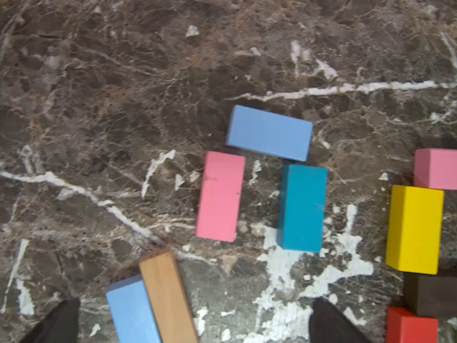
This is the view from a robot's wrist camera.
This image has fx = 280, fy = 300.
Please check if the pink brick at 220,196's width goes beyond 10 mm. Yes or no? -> Yes.
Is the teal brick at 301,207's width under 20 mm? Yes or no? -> No.
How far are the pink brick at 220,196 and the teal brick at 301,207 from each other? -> 62 mm.
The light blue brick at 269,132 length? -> 63 mm.
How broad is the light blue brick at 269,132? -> 29 mm.
